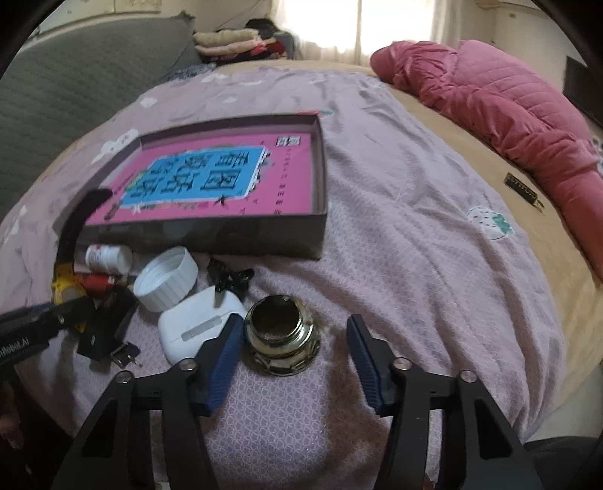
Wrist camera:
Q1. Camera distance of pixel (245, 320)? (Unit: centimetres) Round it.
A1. Looks like 12 centimetres.

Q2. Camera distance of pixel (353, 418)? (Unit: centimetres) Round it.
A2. Looks like 10 centimetres.

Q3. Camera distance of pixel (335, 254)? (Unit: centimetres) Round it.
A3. Looks like 17 centimetres.

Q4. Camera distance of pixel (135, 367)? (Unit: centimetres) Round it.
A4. Looks like 11 centimetres.

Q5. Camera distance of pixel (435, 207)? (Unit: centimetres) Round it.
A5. Looks like 21 centimetres.

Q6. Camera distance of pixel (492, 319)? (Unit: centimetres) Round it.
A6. Looks like 13 centimetres.

